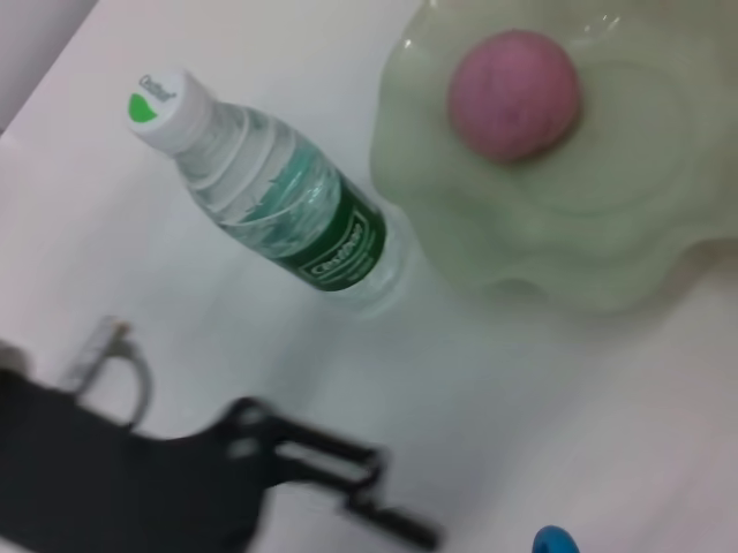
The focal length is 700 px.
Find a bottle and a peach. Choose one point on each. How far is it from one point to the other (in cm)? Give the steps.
Bottle: pixel (278, 196), depth ≈ 31.1 cm
Peach: pixel (513, 93), depth ≈ 34.4 cm
Difference in the image plane ≈ 12.3 cm
Depth difference = 34.4 - 31.1 = 3.3 cm
Distance = sqrt(difference in the image plane^2 + depth difference^2) = sqrt(12.3^2 + 3.3^2) = 12.7 cm
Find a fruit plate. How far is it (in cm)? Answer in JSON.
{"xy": [611, 220], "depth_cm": 35.2}
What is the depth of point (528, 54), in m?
0.34
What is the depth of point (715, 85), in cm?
34.9
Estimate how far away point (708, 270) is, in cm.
32.8
